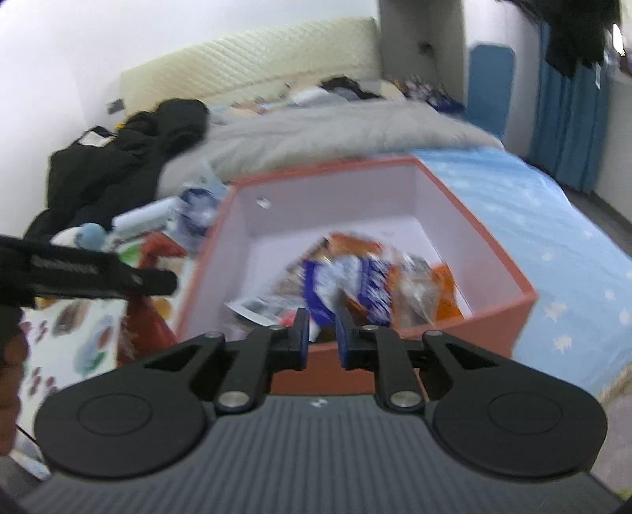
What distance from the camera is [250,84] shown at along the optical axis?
1657mm

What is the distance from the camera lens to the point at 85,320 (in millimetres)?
384

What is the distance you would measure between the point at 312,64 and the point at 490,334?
1.911 meters

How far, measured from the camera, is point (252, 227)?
0.508 m

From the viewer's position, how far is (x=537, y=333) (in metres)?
0.273

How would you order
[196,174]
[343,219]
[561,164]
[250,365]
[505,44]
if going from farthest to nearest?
[561,164], [505,44], [196,174], [343,219], [250,365]

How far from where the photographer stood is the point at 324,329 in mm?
271

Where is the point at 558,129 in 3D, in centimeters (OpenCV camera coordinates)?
(169.5, -82.7, 144.5)

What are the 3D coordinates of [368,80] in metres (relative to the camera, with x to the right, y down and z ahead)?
(0.279, -0.964, 1.503)

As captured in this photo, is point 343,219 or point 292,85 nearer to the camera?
point 343,219

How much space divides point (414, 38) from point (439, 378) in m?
2.218

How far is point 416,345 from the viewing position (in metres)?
0.089

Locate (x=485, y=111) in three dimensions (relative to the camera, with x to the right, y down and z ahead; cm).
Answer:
(94.3, -76.8, 135.7)

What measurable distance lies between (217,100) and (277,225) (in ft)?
5.257

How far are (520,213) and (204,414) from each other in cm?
61.3

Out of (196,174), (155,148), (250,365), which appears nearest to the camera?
(250,365)

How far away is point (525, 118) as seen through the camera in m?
1.625

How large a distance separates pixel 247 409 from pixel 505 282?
0.850 ft

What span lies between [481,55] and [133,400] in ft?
6.107

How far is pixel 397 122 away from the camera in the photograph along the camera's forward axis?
2.566 ft

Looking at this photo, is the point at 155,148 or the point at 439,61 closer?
the point at 155,148

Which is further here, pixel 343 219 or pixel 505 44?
pixel 505 44

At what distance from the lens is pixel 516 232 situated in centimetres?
43.6
